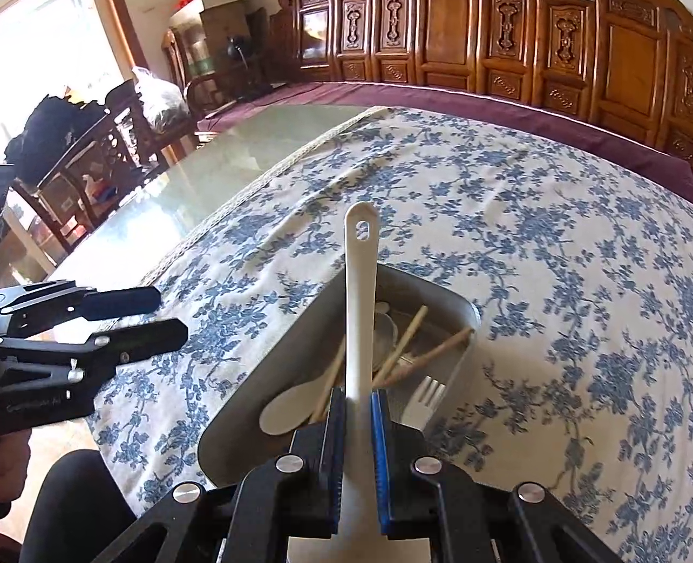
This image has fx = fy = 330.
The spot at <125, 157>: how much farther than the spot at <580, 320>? roughly 28.1 in
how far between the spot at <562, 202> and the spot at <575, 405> roughly 11.4 in
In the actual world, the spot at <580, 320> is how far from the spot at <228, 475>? roughly 13.1 in
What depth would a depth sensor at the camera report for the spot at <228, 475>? roughly 8.0 in
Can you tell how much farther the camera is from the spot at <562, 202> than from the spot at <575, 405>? roughly 6.7 in
